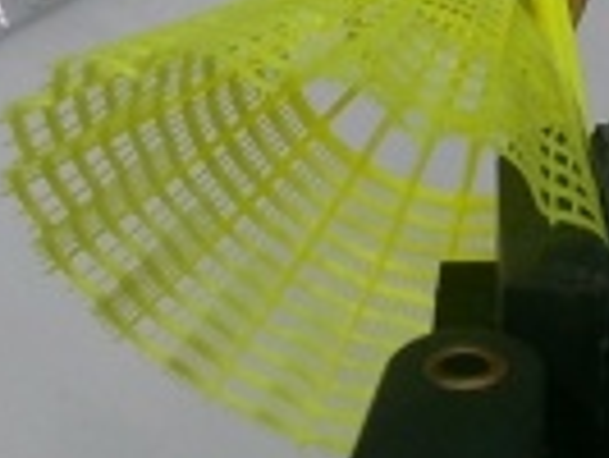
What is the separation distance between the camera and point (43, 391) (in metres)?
0.272

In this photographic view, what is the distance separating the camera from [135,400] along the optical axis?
10.61 inches

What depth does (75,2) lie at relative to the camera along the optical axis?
0.352 meters

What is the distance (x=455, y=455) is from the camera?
0.206ft

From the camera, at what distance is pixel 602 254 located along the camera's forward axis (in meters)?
0.082

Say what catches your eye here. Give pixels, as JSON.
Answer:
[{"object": "shuttlecock", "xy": [313, 199]}]

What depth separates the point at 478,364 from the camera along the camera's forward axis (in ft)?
0.239

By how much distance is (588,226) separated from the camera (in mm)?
87

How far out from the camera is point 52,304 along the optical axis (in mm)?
287
